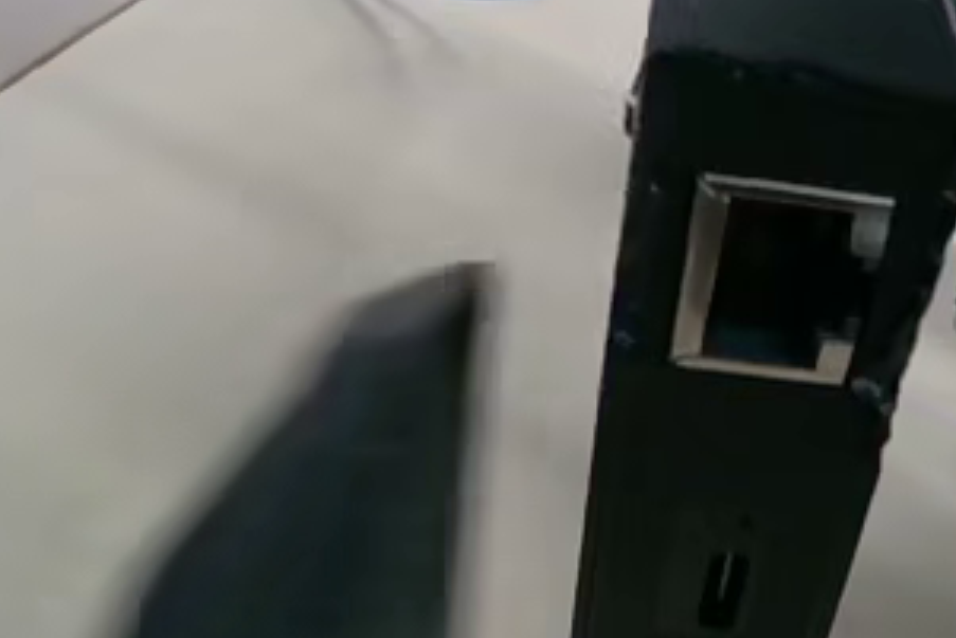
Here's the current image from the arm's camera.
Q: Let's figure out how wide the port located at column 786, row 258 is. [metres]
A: 0.013 meters
